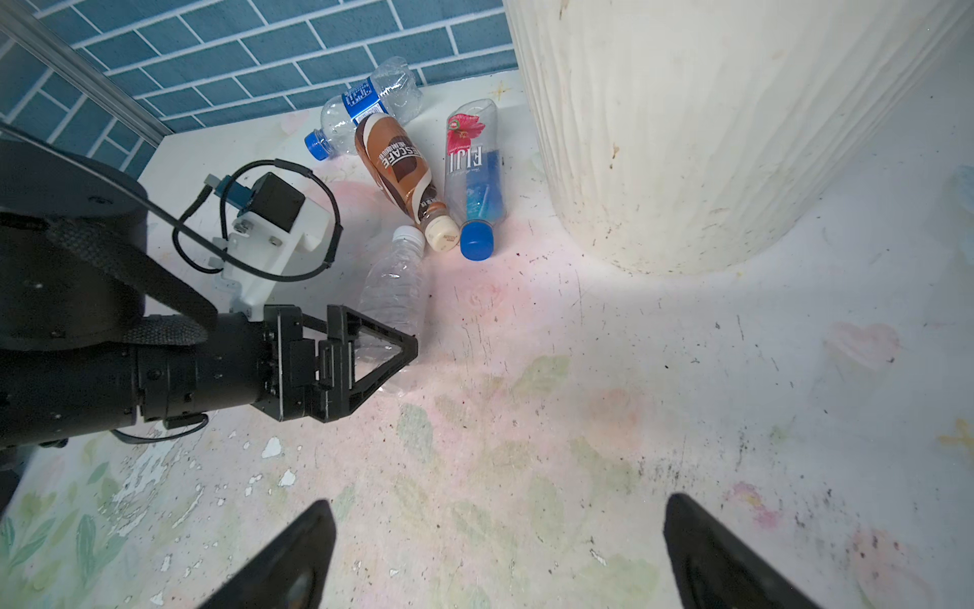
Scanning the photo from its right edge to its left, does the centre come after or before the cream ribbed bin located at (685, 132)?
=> After.
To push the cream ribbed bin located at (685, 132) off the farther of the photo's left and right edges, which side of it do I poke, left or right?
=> Right.
